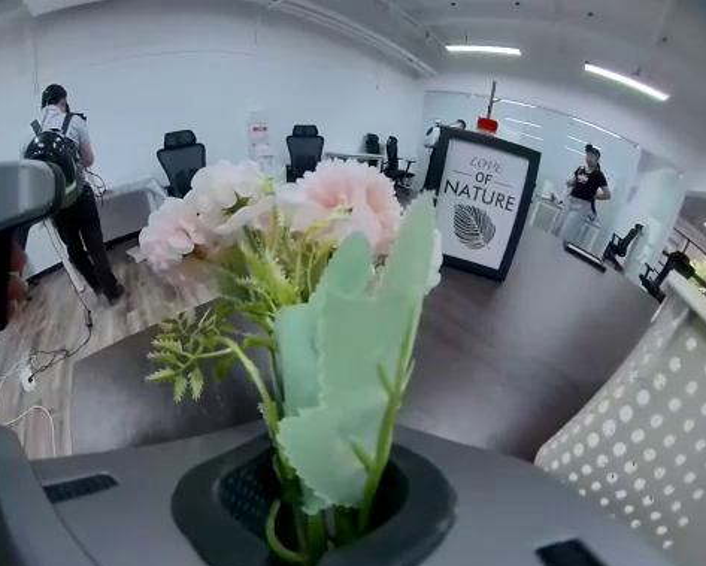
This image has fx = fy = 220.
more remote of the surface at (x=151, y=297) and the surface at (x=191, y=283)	surface at (x=151, y=297)
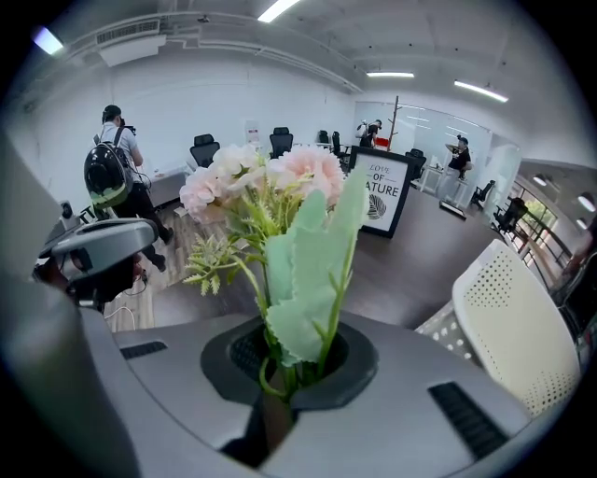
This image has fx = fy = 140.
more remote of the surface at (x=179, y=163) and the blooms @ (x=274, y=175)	surface at (x=179, y=163)
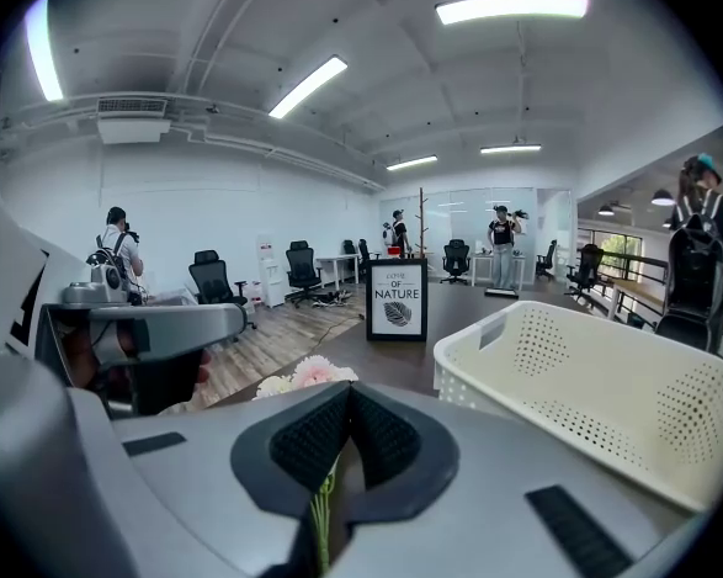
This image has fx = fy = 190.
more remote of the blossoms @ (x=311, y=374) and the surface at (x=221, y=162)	surface at (x=221, y=162)
